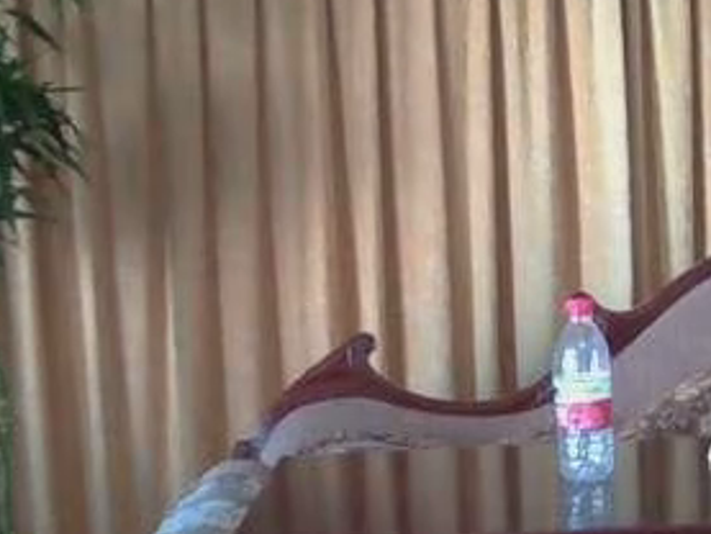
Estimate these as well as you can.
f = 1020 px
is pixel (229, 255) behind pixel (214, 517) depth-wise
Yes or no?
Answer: yes
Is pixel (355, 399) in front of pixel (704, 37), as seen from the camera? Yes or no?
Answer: yes
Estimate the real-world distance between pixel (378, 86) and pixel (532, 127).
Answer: 0.48 m
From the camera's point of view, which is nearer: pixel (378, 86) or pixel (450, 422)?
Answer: pixel (450, 422)
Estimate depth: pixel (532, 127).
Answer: 3.06 m
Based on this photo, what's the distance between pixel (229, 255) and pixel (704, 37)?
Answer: 1.59 m
